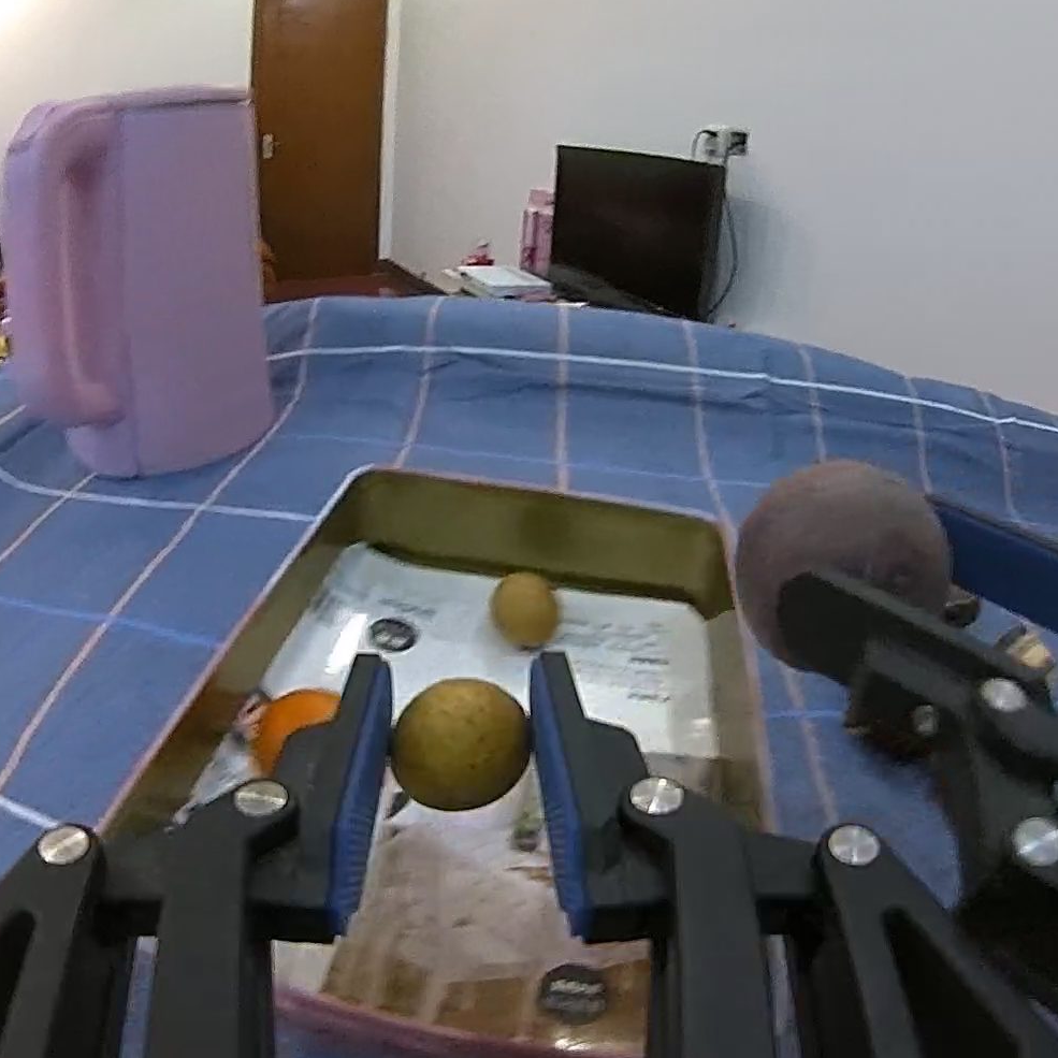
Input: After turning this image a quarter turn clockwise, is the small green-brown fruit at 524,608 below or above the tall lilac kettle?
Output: below
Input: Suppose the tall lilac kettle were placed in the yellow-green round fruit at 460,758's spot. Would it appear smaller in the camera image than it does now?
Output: no
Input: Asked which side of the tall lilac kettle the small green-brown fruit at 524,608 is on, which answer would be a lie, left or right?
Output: left
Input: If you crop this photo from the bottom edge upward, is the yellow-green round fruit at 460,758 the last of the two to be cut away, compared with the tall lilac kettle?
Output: no
